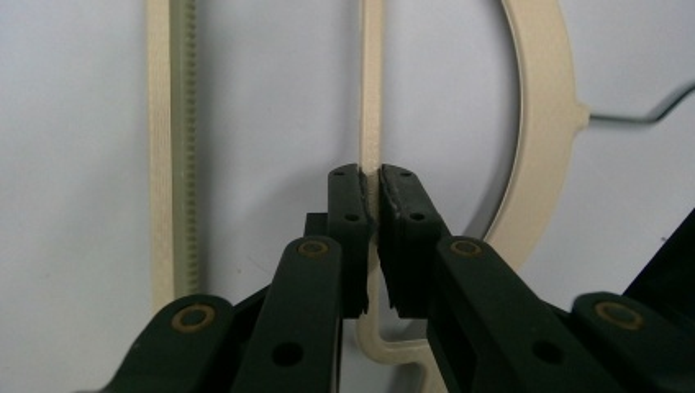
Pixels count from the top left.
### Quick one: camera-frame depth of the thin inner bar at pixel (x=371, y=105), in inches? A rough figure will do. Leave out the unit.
4

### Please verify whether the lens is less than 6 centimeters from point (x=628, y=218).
no

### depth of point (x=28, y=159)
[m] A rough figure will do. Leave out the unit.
0.10

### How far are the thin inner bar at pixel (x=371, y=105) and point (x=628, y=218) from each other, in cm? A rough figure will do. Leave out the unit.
10

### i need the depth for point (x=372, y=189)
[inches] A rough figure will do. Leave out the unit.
4

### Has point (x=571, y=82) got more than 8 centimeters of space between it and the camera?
yes

